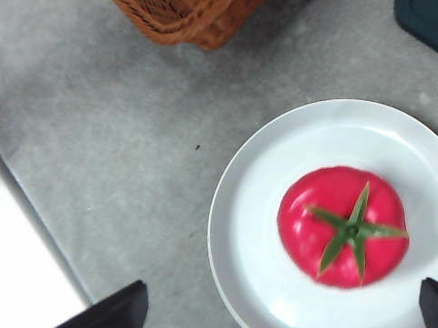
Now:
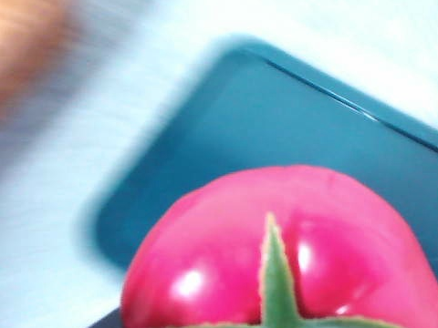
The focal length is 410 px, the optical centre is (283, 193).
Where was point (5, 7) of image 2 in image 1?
out of view
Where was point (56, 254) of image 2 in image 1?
[364, 21]
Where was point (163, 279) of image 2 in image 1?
moved
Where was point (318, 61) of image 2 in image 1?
out of view
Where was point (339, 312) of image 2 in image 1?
moved
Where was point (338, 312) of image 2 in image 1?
moved
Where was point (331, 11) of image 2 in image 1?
out of view
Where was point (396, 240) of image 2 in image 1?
moved
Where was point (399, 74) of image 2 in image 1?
out of view
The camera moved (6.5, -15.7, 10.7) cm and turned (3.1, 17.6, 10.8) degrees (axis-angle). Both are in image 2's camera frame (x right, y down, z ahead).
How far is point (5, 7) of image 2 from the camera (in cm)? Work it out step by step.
In image 1: out of view, so can't triangulate
Depth ≈ 22.5 cm
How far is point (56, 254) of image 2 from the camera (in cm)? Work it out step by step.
In image 1: (364, 21)
Lens distortion: small
Corrected for the turn = (364, 21) rotated by (-3.1, -17.6, -10.8) degrees = (206, 47)
Shift in y = 47 - 254 = -207 px
Pixels from centre = 47 - 193 = -146 px
Depth = (focal length × move down - pixels from centre × move ahead) / shift = (410 × (-15.7) - (-146) × 10.7) / (-207) = (-6437 - (-1562.2)) / (-207) = -4874.8 / (-207) = 23.5 cm
